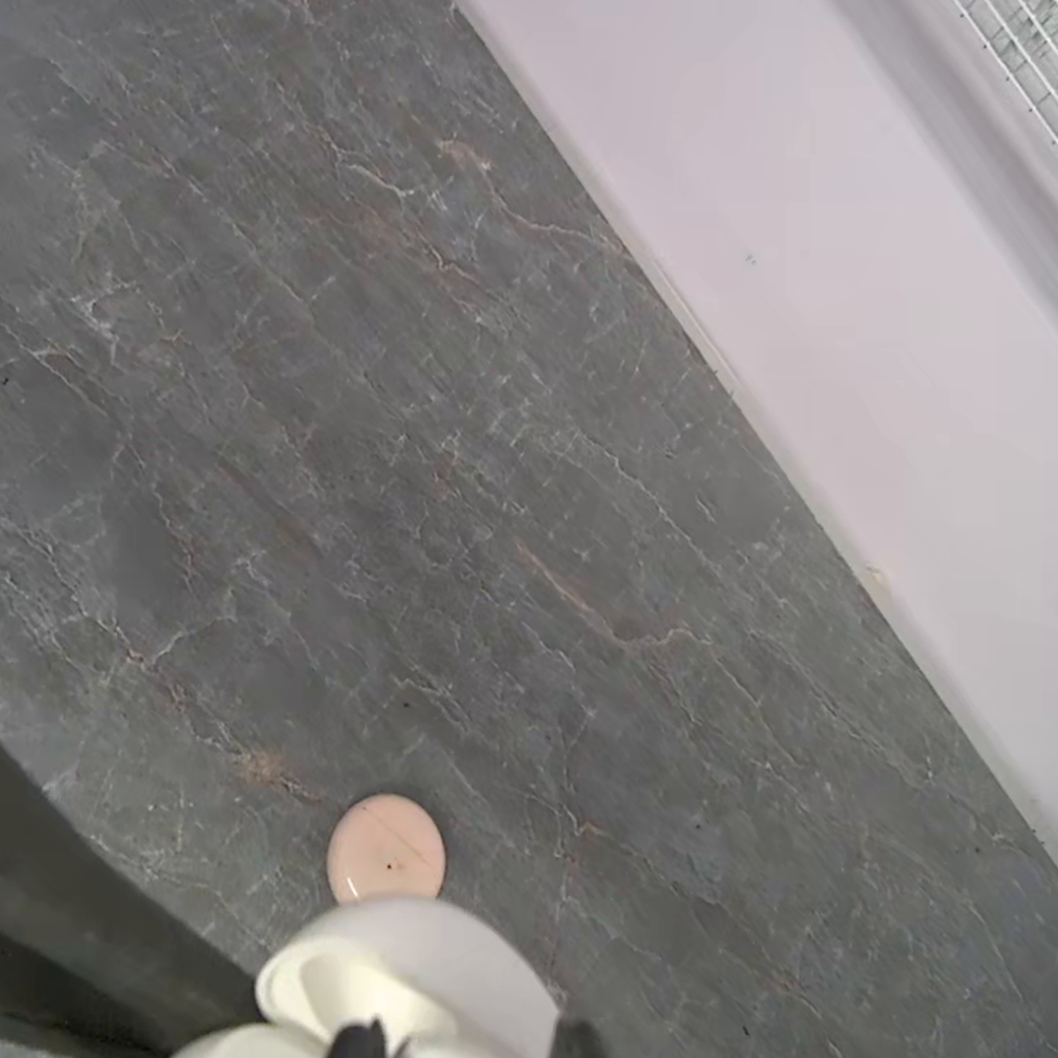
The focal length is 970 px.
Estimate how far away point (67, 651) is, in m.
0.392
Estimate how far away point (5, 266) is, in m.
0.439
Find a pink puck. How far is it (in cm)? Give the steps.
Position in the image: (388, 859)
Edges: (327, 851), (442, 842)
Apparent size = sqrt((442 - 327)^2 + (851 - 842)^2) = 115 px
Real size ≈ 4.8 cm
Distance = focal length * real size / apparent size = 970 * 4.8 / 115 = 40.5 cm
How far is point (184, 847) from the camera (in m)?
0.384
